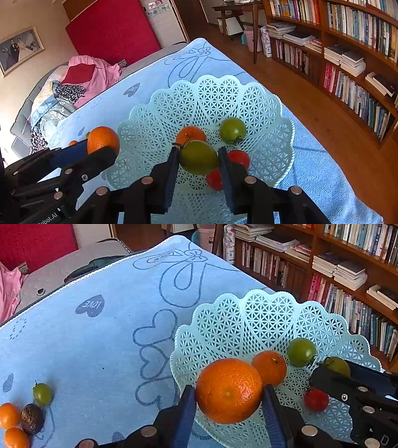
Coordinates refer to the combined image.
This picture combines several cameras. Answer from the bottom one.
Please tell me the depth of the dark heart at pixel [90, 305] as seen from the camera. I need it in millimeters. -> approximately 342 millimeters
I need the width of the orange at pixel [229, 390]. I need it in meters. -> approximately 0.037 meters
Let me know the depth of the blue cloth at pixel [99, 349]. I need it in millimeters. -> approximately 269 millimeters
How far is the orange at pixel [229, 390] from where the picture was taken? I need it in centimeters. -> approximately 10.9 centimeters
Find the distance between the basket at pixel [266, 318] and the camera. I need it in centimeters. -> approximately 28.1 centimeters
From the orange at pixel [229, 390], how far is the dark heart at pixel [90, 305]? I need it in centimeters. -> approximately 36.0 centimeters
